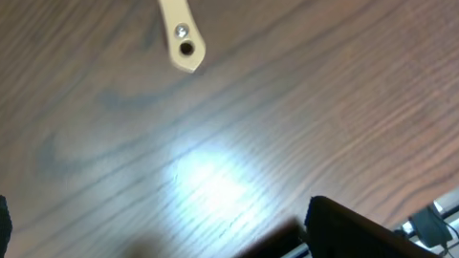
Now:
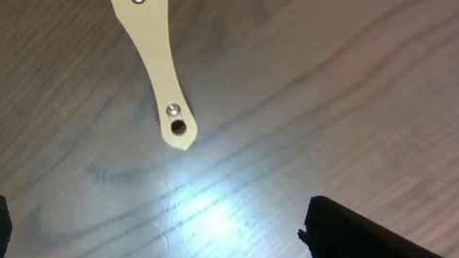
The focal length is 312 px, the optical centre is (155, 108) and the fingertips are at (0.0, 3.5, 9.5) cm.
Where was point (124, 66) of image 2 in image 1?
out of view
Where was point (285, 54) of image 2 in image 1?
out of view
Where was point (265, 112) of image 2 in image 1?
[271, 36]
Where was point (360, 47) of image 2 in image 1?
out of view
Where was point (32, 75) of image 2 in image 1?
[44, 1]
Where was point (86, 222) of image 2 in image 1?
[98, 149]
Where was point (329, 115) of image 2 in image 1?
[334, 39]
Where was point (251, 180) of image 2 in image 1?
[257, 106]
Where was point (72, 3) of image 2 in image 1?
out of view
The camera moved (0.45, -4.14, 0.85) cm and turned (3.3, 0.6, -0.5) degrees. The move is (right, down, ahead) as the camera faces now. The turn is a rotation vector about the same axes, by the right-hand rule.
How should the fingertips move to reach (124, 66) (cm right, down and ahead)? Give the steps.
In image 1: out of view, so can't triangulate
Estimated depth ≈ 21.3 cm
Right of the camera = (x - centre x) * depth / focal length = (124 - 155) * 21.3 / 312 = -2.1 cm
Down from the camera = (y - centre y) * depth / focal length = (66 - 108) * 21.3 / 312 = -2.9 cm
From the fingertips = (right, down, depth) - fingertips = (-2.1, -2.9, 21.3) - (0.0, 3.5, 9.5) = (-2.1, -6.4, 11.8) cm
If I closed now, would that point be between the fingertips? no
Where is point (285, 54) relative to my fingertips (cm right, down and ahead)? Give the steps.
In image 1: out of view, so can't triangulate
Estimated depth ≈ 21.4 cm
Right of the camera = (x - centre x) * depth / focal length = (285 - 155) * 21.4 / 312 = 8.9 cm
Down from the camera = (y - centre y) * depth / focal length = (54 - 108) * 21.4 / 312 = -3.7 cm
From the fingertips = (right, down, depth) - fingertips = (8.9, -3.7, 21.4) - (0.0, 3.5, 9.5) = (8.9, -7.2, 11.9) cm
If I closed now, would that point be between the fingertips? no
